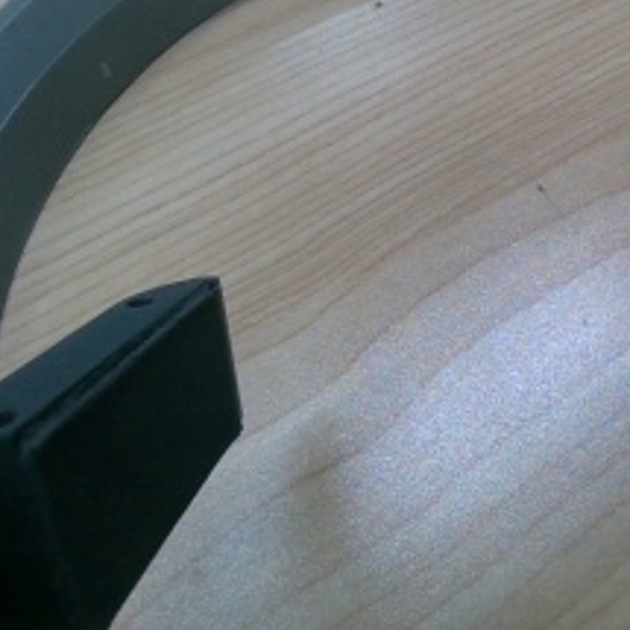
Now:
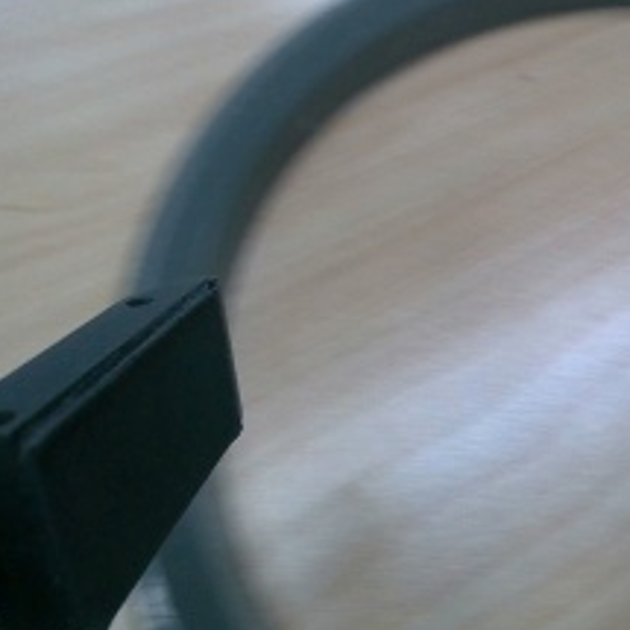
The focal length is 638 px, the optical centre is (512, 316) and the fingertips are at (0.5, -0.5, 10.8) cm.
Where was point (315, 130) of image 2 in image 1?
[119, 77]
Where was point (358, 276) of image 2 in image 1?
[168, 244]
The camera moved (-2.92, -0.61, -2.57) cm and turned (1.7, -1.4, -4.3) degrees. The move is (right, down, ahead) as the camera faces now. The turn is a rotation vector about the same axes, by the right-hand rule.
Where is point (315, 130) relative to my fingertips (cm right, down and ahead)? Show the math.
Same point in image 1: (119, 77)
Lens distortion: small
Corrected for the turn = (119, 77) rotated by (-1.7, 1.4, 4.3) degrees = (162, 74)
Shift in x = 162 - 315 = -153 px
Pixels from centre = 162 - 512 = -350 px
Depth = (focal length * move right - pixels from centre * move ahead) / shift = (638 * (-2.92) - (-350) * (-2.57)) / (-153) = (-1862.96 - 899.5) / (-153) = -2762.46 / (-153) = 18.1 cm
Right of the camera = (x - centre x) * depth / focal length = (315 - 512) * 18.1 / 638 = -5.6 cm
Down from the camera = (y - centre y) * depth / focal length = (130 - 316) * 18.1 / 638 = -5.3 cm
From the fingertips = (right, down, depth) - fingertips = (-5.6, -5.3, 18.1) - (0.5, -0.5, 10.8) = (-6.1, -4.8, 7.3) cm
Would closing now pinch that exact spot? no
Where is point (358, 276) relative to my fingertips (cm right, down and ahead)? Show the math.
Same point in image 1: (168, 244)
Lens distortion: small
Corrected for the turn = (168, 244) rotated by (-1.7, 1.4, 4.3) degrees = (195, 239)
Shift in x = 195 - 358 = -163 px
Pixels from centre = 195 - 512 = -317 px
Depth = (focal length * move right - pixels from centre * move ahead) / shift = (638 * (-2.92) - (-317) * (-2.57)) / (-163) = (-1862.96 - 814.69) / (-163) = -2677.65 / (-163) = 16.4 cm
Right of the camera = (x - centre x) * depth / focal length = (358 - 512) * 16.4 / 638 = -4.0 cm
Down from the camera = (y - centre y) * depth / focal length = (276 - 316) * 16.4 / 638 = -1.0 cm
From the fingertips = (right, down, depth) - fingertips = (-4.0, -1.0, 16.4) - (0.5, -0.5, 10.8) = (-4.5, -0.5, 5.6) cm
Would closing now pinch that exact spot? no
